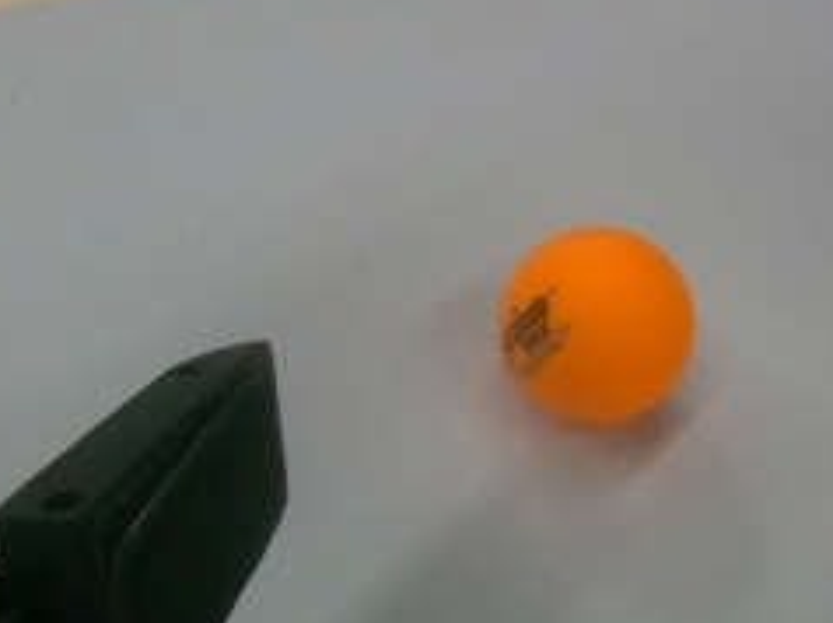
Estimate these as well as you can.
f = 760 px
(1) What's the range from the camera to the orange ball? Tell me briefly.
Solution: I'd say 13.8cm.
(2) How far should the jaws open to grab the orange ball? Tell me briefly.
Solution: 3.8cm wide.
